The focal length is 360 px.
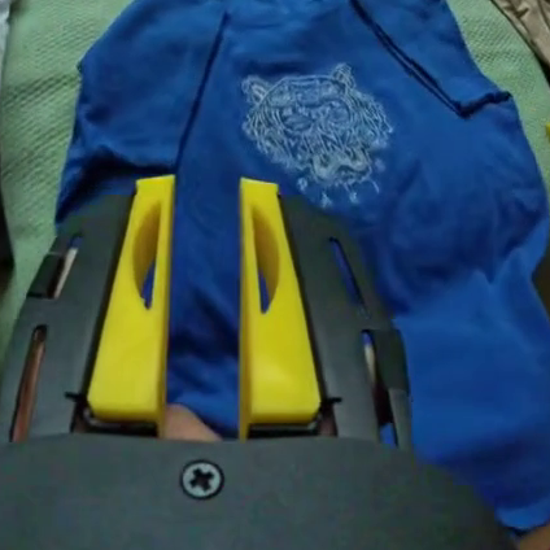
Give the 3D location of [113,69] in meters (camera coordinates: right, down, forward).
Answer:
(-0.141, -0.181, 0.268)

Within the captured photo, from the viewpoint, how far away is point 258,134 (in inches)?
12.27

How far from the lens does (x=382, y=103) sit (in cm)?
34.5

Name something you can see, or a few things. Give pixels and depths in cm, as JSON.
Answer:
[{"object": "dark blue t-shirt", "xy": [359, 117], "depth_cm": 33.4}]

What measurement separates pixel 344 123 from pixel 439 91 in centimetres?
14.1

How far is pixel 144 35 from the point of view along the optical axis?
27.5 centimetres

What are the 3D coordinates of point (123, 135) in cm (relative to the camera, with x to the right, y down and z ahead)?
(-13.0, -11.9, 28.0)

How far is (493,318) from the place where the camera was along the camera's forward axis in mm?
340

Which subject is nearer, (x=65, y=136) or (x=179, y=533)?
(x=179, y=533)

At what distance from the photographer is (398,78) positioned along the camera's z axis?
35.9cm

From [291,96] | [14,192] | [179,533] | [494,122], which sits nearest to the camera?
[179,533]

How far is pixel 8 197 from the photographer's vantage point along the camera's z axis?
0.259 meters

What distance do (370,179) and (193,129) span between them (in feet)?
0.547

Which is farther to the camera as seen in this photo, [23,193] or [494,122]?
[494,122]

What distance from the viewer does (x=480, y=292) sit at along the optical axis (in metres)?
0.349

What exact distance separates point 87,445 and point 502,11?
667mm

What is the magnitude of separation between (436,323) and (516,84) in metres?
0.345

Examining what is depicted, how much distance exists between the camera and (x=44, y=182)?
267mm
